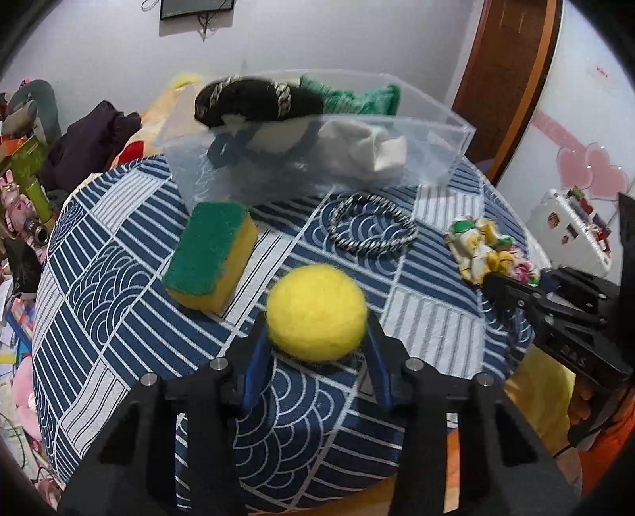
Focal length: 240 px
From the viewpoint of someone standing in front of the camera but facing away from the lens, on which side, left or right, does the green-and-yellow sponge seen at (217, 242) sit relative to the yellow ball seen at (316, 309)? Return JSON.
Answer:
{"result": "left"}
Right or left: which direction should I push the green-and-yellow sponge seen at (217, 242) to close its gap with the photo's centre line? Return JSON.
Answer:
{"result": "right"}
